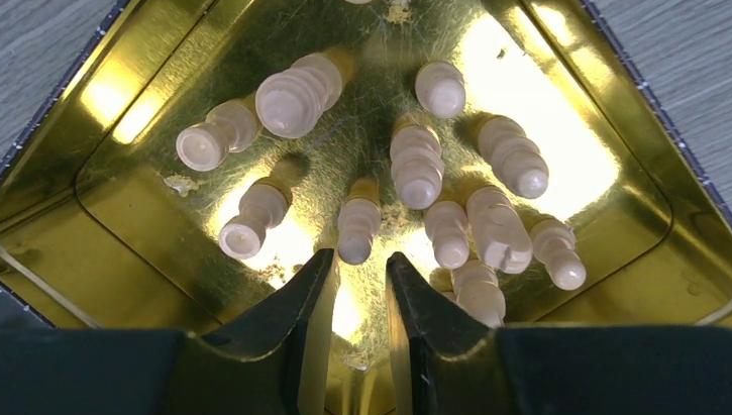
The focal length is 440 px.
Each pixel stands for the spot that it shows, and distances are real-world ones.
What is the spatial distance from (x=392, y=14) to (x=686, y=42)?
0.094m

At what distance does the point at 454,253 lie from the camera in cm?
13.9

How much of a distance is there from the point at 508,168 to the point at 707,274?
74 millimetres

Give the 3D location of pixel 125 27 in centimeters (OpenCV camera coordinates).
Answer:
(-6.0, -4.5, 10.8)

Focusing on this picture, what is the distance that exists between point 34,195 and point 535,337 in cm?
16.8

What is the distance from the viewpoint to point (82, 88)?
0.377 ft

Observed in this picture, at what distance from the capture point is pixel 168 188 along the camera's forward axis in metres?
0.168

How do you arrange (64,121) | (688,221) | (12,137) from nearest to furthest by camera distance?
(64,121), (688,221), (12,137)

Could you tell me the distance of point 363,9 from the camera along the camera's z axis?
0.137 meters

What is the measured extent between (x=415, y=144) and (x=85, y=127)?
0.107 metres

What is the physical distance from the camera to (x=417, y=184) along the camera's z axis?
4.52 inches

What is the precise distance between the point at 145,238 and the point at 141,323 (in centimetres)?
3.6

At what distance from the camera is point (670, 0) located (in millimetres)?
133

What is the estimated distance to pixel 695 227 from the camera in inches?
5.47

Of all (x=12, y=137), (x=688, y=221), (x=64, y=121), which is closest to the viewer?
(x=64, y=121)

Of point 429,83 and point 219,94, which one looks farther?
point 219,94

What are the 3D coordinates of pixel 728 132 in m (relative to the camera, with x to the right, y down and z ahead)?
(0.124, -0.026, 0.148)

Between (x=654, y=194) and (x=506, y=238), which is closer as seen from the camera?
(x=506, y=238)

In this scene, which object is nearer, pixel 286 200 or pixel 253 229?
pixel 253 229

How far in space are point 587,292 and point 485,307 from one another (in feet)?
0.184

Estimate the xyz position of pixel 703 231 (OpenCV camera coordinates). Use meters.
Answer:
(0.104, 0.007, 0.133)

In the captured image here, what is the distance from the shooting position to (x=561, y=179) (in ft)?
0.512

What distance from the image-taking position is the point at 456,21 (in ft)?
0.449
